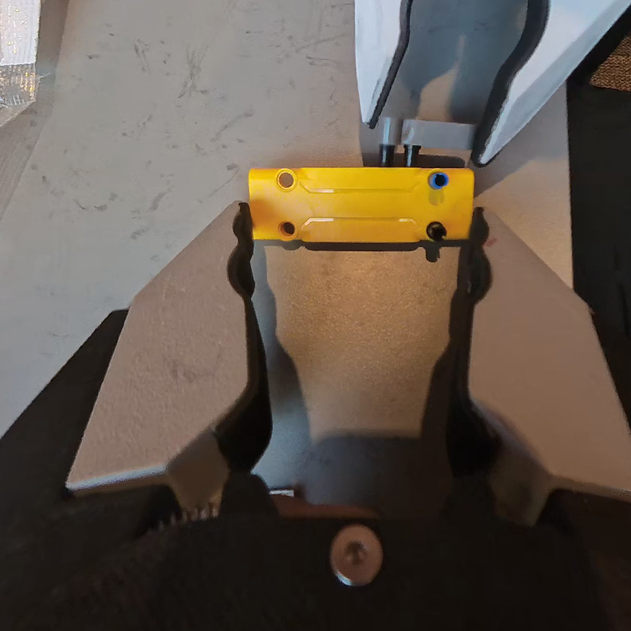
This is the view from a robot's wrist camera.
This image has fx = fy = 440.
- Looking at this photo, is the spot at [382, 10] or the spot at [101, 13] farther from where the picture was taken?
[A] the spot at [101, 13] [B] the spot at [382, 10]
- [A] the spot at [101, 13]
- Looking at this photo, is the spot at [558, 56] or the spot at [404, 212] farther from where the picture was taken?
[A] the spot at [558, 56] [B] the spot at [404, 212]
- [B] the spot at [404, 212]
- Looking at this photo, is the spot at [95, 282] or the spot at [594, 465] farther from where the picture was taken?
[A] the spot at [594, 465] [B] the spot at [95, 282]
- [B] the spot at [95, 282]
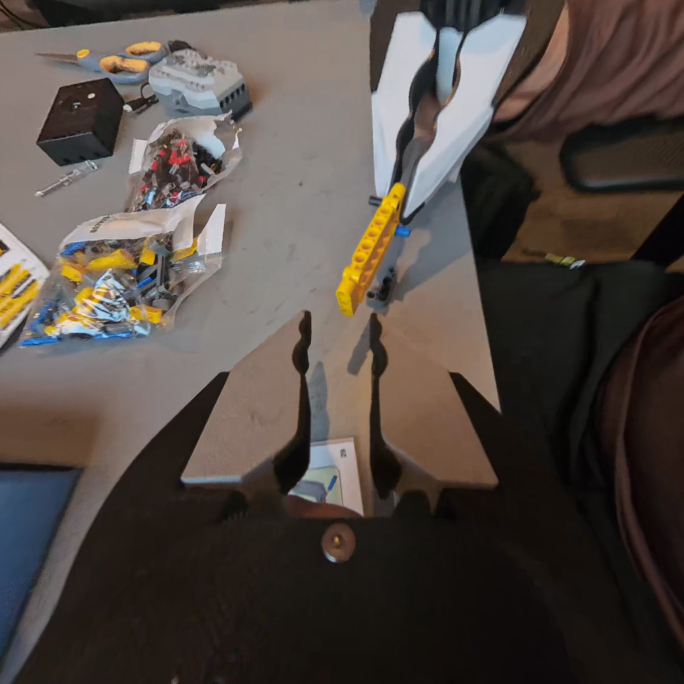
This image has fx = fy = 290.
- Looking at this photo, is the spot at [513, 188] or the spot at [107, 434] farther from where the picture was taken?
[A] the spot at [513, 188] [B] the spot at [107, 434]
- [A] the spot at [513, 188]
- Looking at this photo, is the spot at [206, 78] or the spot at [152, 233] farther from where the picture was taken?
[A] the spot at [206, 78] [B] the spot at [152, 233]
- [A] the spot at [206, 78]
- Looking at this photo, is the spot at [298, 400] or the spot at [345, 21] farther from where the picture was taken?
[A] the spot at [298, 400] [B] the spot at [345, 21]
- [B] the spot at [345, 21]
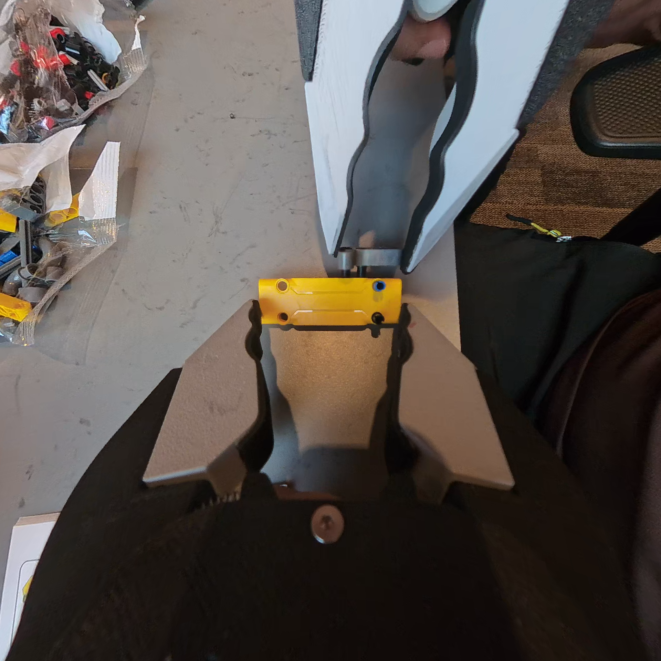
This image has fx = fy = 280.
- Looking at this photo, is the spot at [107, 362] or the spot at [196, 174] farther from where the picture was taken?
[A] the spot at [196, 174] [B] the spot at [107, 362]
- [A] the spot at [196, 174]
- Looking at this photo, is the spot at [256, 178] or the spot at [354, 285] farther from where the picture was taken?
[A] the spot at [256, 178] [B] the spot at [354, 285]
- [A] the spot at [256, 178]
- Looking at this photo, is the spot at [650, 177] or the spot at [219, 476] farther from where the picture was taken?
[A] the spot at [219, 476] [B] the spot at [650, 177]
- [B] the spot at [650, 177]
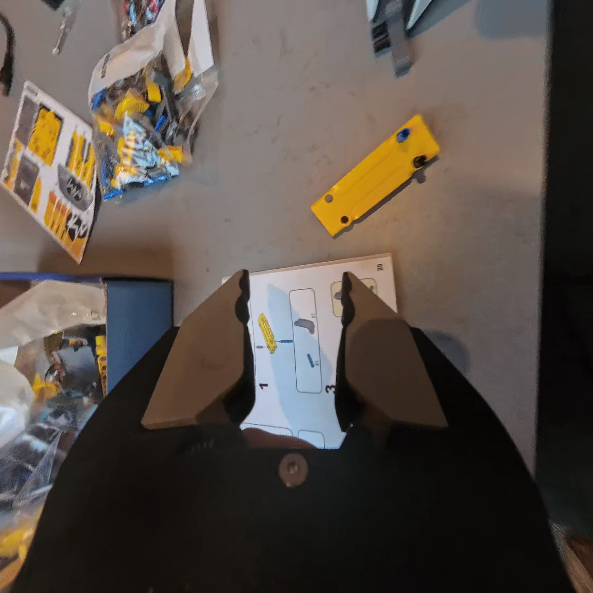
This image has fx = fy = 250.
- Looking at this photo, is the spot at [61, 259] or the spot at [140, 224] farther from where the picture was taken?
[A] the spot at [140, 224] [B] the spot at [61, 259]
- [B] the spot at [61, 259]
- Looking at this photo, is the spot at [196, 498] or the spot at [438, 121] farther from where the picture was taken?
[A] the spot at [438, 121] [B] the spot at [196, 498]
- [A] the spot at [438, 121]
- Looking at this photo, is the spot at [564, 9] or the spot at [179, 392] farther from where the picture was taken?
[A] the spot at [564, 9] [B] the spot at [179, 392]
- [A] the spot at [564, 9]
